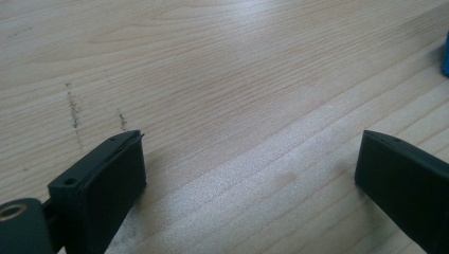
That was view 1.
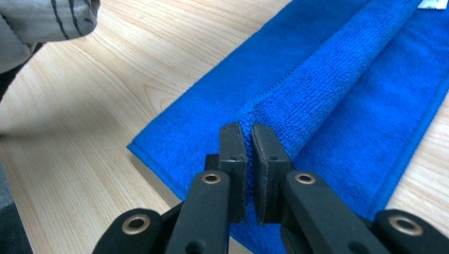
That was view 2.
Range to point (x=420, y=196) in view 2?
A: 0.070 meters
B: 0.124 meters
B: 0.124 meters
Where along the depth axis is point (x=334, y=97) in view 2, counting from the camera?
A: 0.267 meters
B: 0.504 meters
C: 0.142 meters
C: 0.142 meters
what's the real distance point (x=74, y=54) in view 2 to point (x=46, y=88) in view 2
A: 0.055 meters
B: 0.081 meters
A: 0.055 meters
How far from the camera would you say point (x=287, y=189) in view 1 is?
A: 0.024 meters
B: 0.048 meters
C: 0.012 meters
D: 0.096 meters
D: 0.096 meters
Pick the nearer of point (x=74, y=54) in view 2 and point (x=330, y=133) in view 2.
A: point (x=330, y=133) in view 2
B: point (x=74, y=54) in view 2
A: point (x=330, y=133) in view 2
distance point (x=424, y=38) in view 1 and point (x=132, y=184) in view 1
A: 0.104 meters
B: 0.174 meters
B: 0.174 meters
